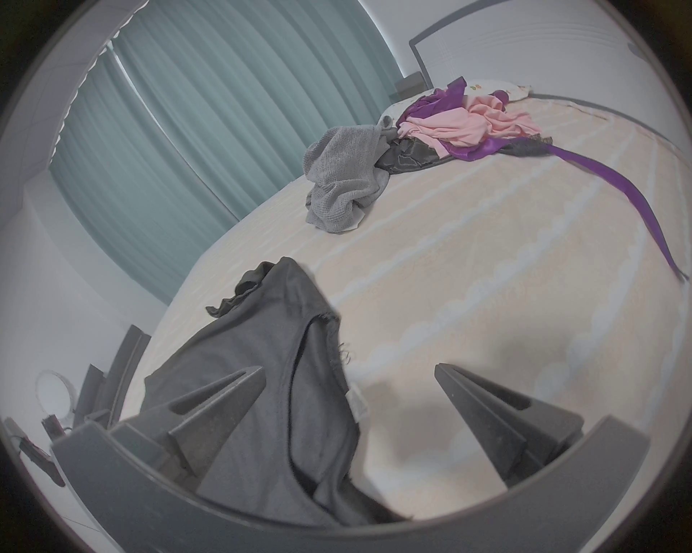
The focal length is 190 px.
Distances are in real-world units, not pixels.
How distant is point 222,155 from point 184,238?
859 mm

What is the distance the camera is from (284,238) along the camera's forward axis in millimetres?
380

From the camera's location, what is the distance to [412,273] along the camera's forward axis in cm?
16.2

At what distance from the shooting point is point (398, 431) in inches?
3.57

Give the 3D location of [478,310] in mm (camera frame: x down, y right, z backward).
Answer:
(23, 92, -112)

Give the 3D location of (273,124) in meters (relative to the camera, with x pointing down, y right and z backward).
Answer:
(-1.059, -0.505, -1.027)

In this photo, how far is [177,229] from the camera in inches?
51.74

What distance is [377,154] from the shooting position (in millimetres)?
312

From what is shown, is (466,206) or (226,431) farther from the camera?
(466,206)

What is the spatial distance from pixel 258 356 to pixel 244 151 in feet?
4.90

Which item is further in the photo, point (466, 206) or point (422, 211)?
point (422, 211)

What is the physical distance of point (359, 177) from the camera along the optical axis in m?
0.28

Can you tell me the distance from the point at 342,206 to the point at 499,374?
0.758ft

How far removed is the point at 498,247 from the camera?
0.425ft

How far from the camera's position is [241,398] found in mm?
66

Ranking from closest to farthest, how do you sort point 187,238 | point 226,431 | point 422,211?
point 226,431
point 422,211
point 187,238

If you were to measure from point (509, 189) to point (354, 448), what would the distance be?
28.7 centimetres

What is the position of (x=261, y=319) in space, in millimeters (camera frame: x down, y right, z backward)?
(53, -104, -216)

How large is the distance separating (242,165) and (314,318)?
1.51 m

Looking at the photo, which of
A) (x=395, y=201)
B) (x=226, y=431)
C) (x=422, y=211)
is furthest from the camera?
(x=395, y=201)

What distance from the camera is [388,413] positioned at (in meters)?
0.10

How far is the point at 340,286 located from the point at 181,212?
184.2 centimetres

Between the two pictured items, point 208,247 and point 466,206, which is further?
point 208,247
